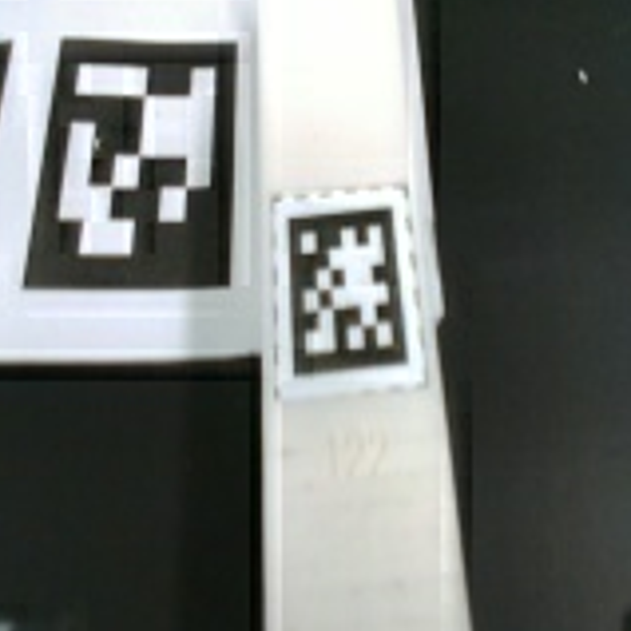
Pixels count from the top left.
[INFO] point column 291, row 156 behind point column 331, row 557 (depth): 28 mm
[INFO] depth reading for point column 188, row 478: 131 mm
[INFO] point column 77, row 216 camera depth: 153 mm
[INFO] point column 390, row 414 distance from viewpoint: 101 mm
